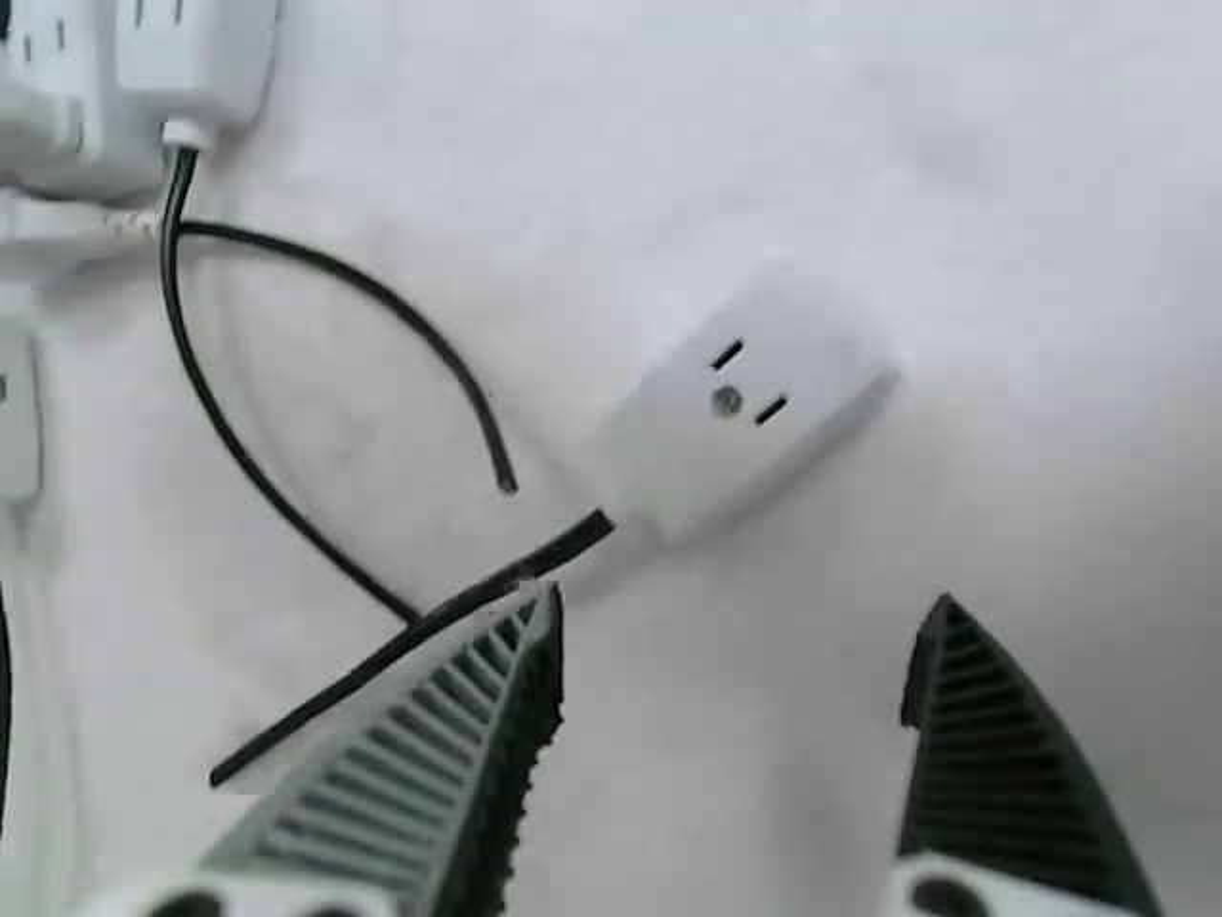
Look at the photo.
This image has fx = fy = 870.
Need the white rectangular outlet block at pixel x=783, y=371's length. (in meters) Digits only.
0.057
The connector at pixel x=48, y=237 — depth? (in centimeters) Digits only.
17.4
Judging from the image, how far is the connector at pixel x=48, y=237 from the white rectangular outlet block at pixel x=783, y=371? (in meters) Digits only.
0.147
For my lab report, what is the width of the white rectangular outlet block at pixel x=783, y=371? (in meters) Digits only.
0.030
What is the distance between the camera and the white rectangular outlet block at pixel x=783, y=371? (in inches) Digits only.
5.8
